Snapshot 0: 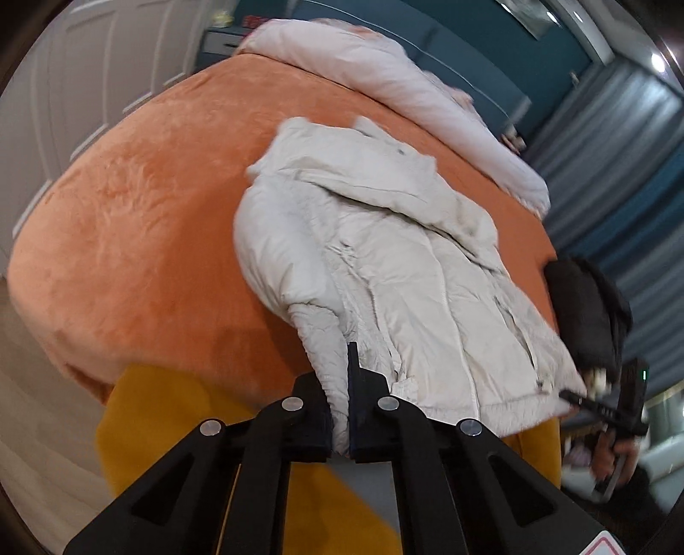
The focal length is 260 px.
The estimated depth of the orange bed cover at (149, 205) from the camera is 239 mm.
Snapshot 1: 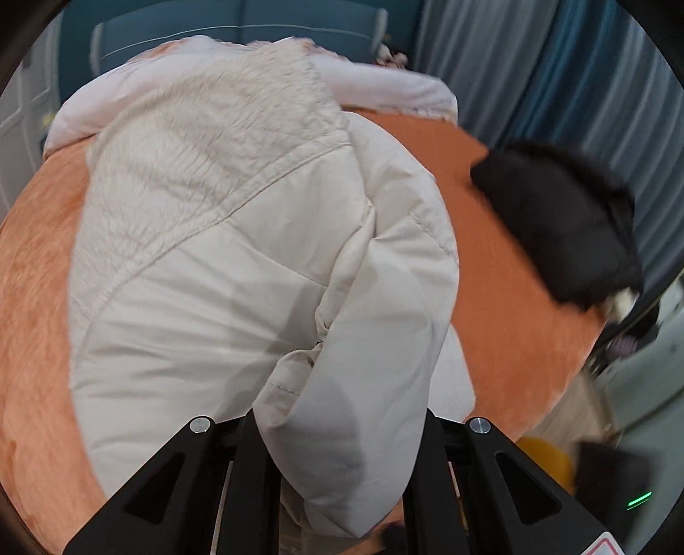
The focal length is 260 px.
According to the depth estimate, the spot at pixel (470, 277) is 340 mm from the camera.
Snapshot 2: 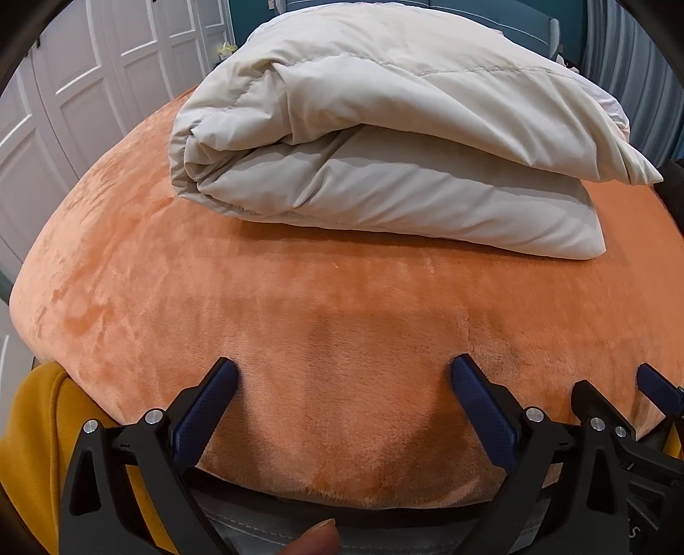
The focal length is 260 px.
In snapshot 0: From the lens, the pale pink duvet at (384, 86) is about 748 mm away.
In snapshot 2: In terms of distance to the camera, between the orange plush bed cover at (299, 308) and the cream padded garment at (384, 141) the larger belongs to the orange plush bed cover.
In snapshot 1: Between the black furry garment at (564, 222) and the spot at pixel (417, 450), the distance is 508 mm.
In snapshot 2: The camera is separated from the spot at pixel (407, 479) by 77 mm.
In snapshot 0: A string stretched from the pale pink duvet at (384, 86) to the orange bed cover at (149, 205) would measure 900 mm.
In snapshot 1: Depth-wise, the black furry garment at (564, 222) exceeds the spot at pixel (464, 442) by 285 mm.
